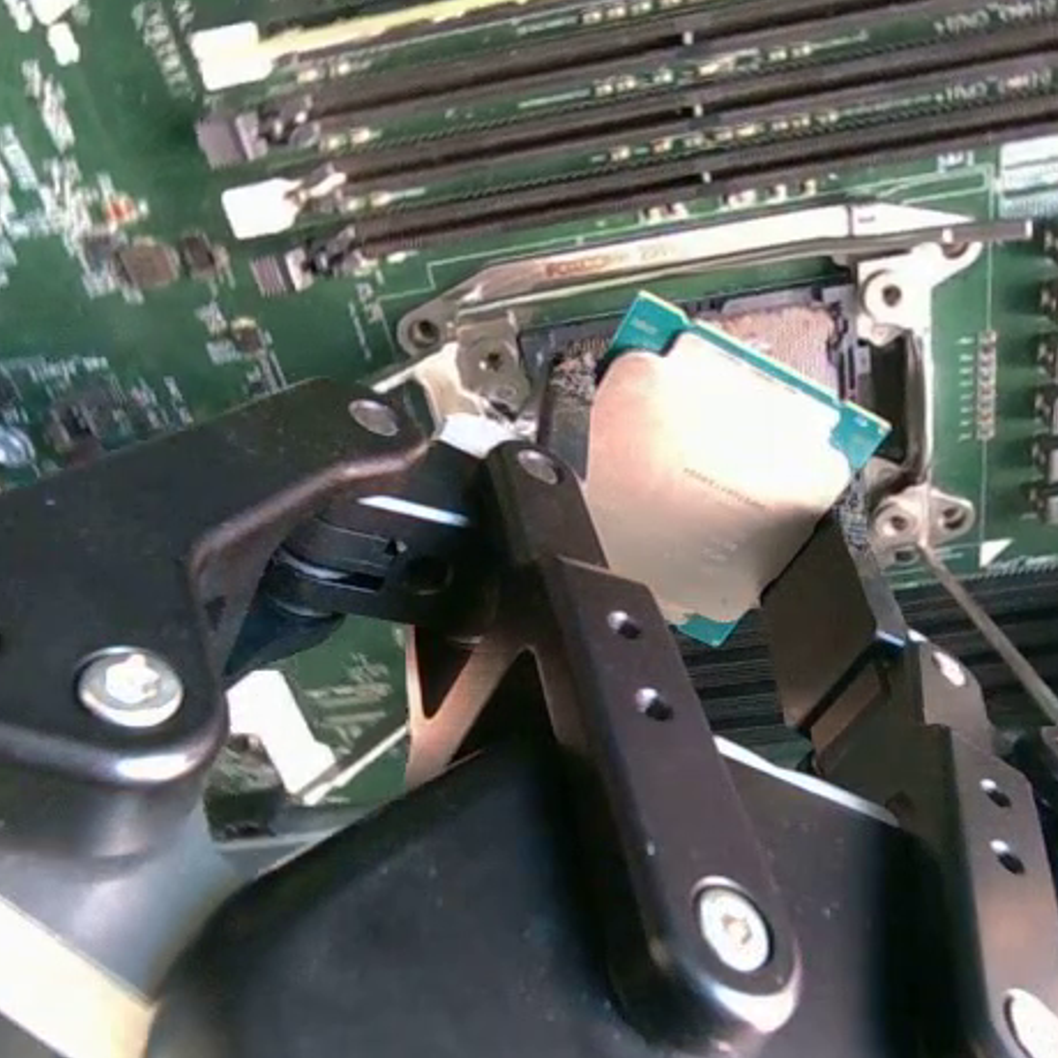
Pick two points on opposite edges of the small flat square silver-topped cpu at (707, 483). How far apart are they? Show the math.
Real size ≈ 4.1 cm
Edge pixels: (591, 418), (806, 539)
Size in the image = √((806 - 591)² + (539 - 418)²) = 247 px
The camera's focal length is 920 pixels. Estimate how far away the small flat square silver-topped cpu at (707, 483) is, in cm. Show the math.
Depth = focal length × real size / size in the image = 920 × 4.1 / 247 = 15.3 cm
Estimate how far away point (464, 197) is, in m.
0.150
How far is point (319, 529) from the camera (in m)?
0.101
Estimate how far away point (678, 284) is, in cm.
15.9
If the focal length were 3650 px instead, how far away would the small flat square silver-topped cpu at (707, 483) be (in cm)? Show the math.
Depth = focal length × real size / size in the image = 3650 × 4.1 / 247 = 60.6 cm
